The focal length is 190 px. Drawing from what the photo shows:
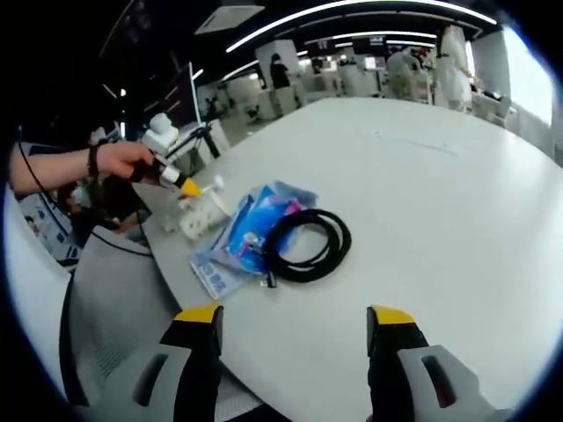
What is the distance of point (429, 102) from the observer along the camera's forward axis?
5.789 ft

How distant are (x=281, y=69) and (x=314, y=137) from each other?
3190mm

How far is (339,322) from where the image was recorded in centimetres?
16.5

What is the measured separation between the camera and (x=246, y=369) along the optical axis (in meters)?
0.15

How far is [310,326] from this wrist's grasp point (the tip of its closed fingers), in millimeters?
71

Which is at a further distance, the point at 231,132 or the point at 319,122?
the point at 231,132

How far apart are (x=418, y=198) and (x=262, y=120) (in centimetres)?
412.3

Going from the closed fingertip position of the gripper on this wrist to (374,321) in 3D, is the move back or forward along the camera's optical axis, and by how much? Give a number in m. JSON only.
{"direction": "back", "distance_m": 0.045}

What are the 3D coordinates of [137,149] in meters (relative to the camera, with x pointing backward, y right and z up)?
(-0.247, -0.290, 0.135)

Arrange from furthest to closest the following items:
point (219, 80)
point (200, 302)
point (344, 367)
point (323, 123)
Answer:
1. point (219, 80)
2. point (323, 123)
3. point (200, 302)
4. point (344, 367)

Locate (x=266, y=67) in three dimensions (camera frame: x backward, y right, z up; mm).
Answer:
(-3193, -548, 3507)

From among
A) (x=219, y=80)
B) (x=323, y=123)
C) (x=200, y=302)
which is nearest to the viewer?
(x=200, y=302)

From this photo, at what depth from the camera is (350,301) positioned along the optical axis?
0.581 feet

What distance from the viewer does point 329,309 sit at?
178 mm

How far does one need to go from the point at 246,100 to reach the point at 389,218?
4787mm

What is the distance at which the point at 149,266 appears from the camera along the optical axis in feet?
1.04

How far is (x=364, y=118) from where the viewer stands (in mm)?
563

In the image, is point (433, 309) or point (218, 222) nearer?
point (433, 309)

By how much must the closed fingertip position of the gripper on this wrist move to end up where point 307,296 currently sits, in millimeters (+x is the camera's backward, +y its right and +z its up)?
(-68, 8, -31)

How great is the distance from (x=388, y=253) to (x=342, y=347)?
12.2 cm

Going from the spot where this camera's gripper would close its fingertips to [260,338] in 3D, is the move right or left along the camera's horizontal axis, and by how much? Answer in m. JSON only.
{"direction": "left", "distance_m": 0.043}

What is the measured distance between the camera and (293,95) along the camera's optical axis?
2.89 m

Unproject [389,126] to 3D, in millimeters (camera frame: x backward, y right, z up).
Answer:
(-469, 310, 292)

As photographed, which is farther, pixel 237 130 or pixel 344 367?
pixel 237 130

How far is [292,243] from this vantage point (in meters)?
0.26

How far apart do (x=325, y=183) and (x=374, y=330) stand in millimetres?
288

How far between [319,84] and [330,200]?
105.04 inches
